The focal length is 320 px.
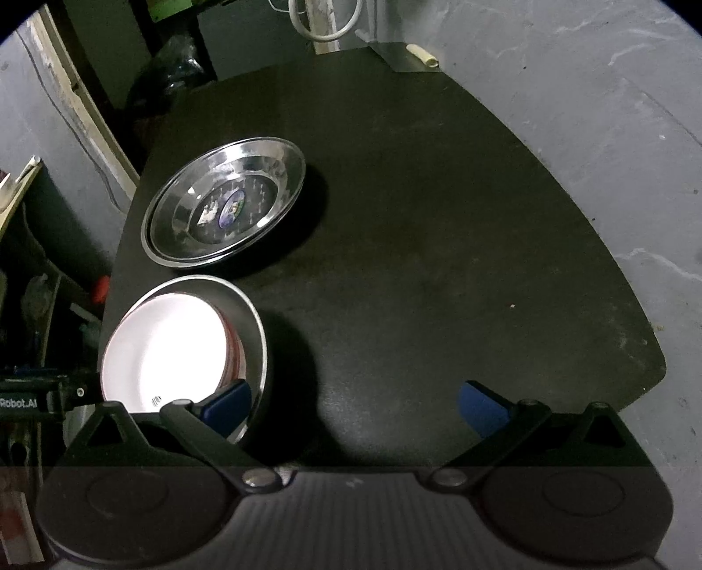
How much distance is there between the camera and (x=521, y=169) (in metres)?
0.285

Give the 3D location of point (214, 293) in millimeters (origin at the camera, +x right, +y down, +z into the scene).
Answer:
(-82, -5, 178)

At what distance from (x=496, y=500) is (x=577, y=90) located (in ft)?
1.069

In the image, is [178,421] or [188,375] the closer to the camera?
[178,421]

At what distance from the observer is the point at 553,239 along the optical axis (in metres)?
0.240

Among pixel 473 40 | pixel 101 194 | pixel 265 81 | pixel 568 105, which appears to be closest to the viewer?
pixel 568 105

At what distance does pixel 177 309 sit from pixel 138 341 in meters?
0.035

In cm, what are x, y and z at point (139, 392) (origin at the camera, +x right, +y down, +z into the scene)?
(-11.6, 4.8, 14.1)

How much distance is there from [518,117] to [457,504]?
1.304ft

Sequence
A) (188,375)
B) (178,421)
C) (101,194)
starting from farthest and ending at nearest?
(101,194) > (188,375) > (178,421)

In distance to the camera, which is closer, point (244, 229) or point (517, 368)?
point (517, 368)

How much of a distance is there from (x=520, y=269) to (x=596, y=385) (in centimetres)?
10.7

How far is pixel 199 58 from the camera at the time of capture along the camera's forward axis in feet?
4.005

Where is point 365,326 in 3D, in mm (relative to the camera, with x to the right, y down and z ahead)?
(7, 17, 221)

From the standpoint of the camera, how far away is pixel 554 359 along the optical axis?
19.2 centimetres

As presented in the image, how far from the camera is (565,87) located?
20.7 cm

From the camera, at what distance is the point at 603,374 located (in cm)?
18.1

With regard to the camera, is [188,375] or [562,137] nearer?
[188,375]

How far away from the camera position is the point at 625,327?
194 millimetres

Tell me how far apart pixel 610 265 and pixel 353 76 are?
1.450 ft

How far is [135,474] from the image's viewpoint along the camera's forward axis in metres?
0.047

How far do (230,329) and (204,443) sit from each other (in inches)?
3.83

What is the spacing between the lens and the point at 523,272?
228mm
